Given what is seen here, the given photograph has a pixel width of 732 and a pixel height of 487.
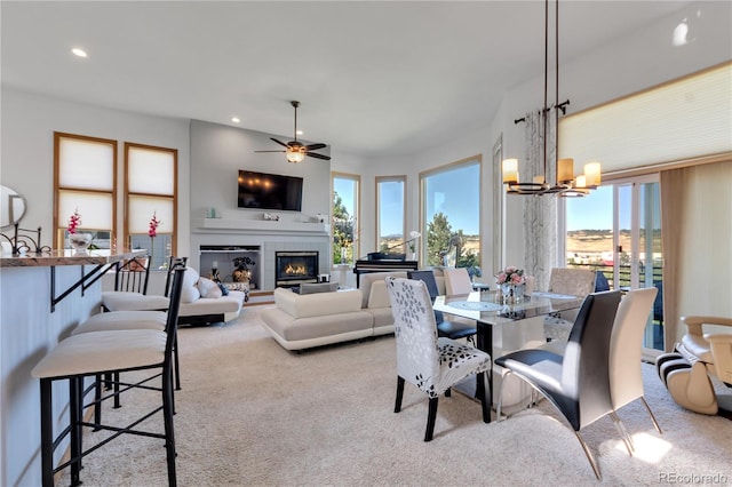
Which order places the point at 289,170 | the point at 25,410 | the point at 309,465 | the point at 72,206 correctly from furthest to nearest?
the point at 289,170, the point at 72,206, the point at 309,465, the point at 25,410

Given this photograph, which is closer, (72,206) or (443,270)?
(443,270)

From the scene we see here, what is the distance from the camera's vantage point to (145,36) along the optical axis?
134 inches

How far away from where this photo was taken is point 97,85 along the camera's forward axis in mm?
4512

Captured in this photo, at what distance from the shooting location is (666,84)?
9.82 feet

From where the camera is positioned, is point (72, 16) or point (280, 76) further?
point (280, 76)

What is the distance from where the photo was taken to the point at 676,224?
3068 mm

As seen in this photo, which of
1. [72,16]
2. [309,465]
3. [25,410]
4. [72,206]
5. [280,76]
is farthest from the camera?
[72,206]

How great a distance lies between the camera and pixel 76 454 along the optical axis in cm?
160

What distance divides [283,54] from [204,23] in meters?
0.83

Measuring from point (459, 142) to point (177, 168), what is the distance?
5.48 meters

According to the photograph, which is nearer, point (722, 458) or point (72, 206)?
point (722, 458)

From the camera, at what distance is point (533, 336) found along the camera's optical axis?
2721 millimetres

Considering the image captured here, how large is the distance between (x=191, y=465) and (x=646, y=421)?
285 cm

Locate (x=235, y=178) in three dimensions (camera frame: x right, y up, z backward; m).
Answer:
(-2.60, 1.28, -6.34)

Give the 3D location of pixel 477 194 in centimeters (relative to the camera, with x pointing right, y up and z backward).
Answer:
(218, 95, -623)

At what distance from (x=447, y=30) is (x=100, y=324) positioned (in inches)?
150

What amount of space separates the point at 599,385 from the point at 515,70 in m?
3.74

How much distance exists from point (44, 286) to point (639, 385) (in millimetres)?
3339

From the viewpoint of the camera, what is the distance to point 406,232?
7.80 metres

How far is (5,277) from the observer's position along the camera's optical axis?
121 centimetres

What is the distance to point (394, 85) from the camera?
4.42 m

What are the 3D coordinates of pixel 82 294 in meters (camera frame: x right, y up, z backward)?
(-2.01, -0.36, -2.27)
